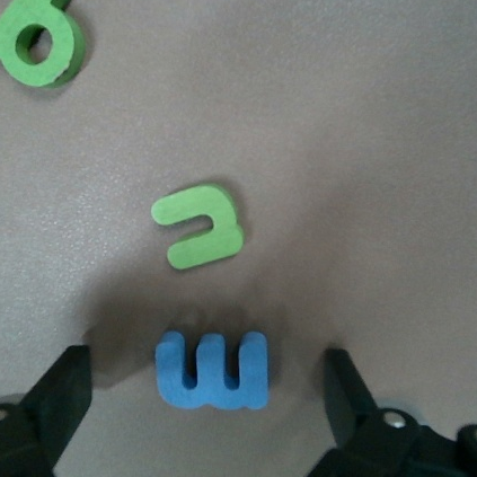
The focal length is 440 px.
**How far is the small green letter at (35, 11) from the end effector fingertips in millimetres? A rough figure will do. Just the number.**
134

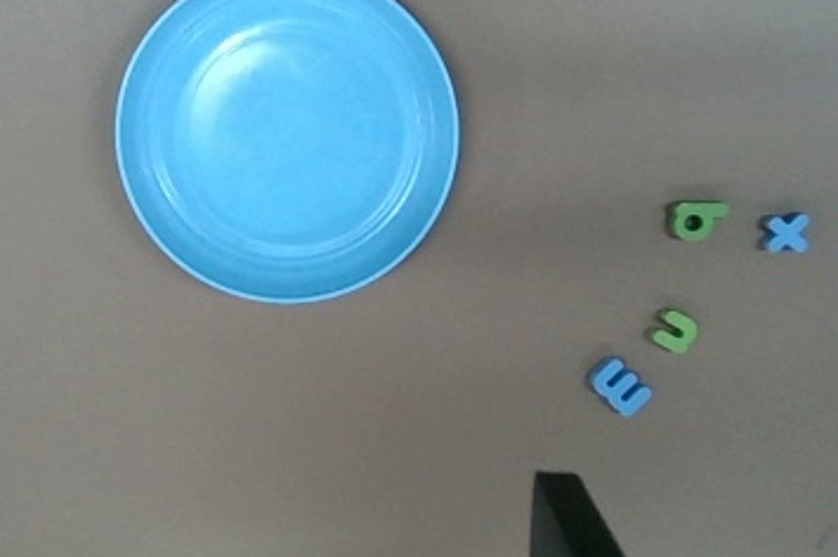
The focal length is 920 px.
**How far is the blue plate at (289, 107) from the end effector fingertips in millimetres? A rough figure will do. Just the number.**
399

